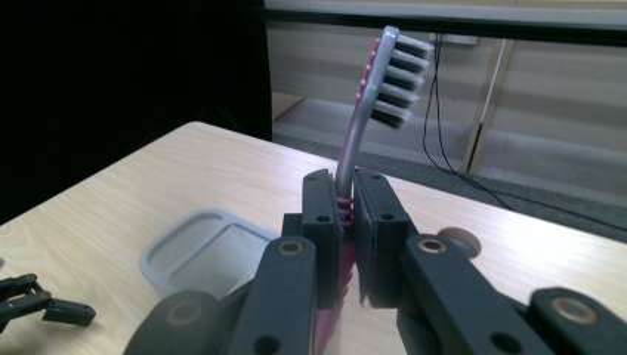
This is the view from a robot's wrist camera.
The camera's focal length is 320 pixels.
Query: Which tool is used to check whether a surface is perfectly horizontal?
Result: A spirit level.
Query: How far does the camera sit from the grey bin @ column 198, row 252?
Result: around 0.25 metres
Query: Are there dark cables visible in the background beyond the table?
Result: Yes, there are.
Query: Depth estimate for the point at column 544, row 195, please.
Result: around 1.42 metres
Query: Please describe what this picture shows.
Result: A dark robotic gripper holds a pink and grey toothbrush upright above a light wooden table on which a pale, open container rests.
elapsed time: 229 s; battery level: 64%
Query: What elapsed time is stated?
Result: 229 seconds.
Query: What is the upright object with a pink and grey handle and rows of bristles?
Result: A toothbrush.
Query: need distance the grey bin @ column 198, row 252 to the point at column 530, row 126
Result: around 1.49 metres
